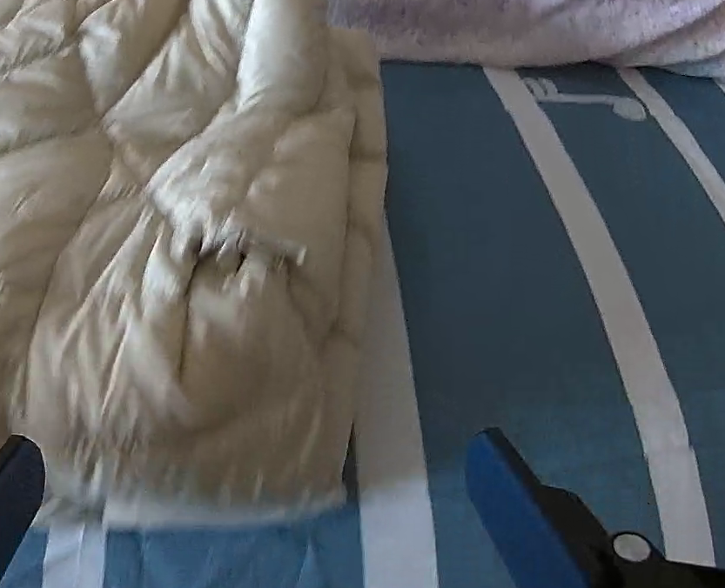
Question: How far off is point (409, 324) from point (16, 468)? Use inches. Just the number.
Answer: 7.2

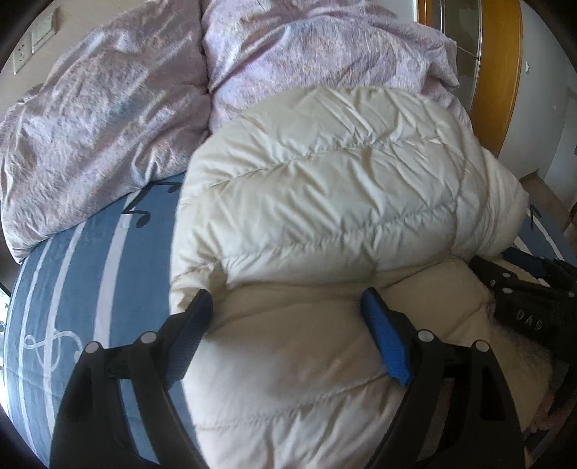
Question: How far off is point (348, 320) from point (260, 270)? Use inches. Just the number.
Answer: 1.9

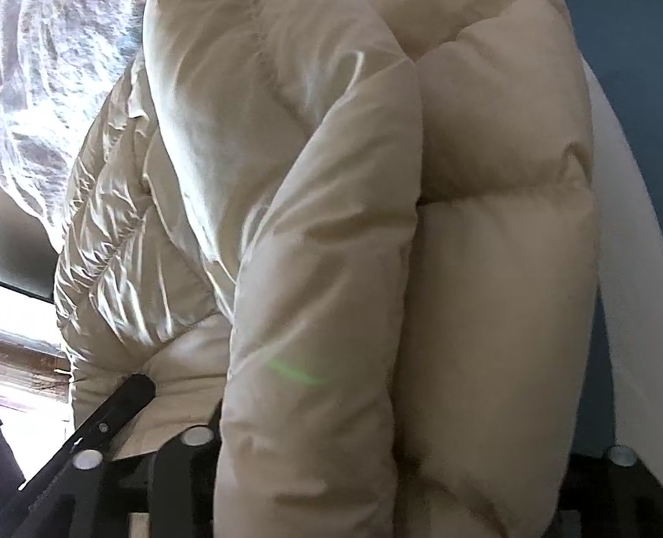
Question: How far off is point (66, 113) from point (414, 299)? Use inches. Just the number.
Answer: 16.4

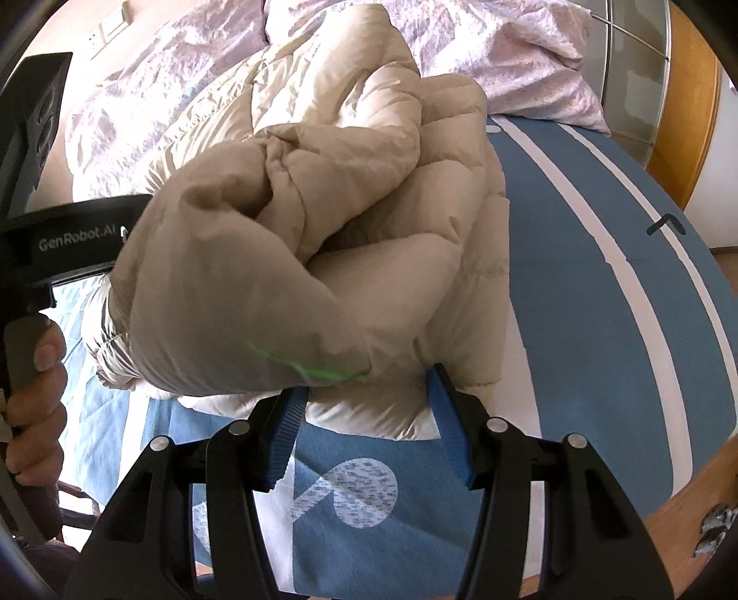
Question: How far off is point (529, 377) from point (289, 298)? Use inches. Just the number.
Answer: 5.4

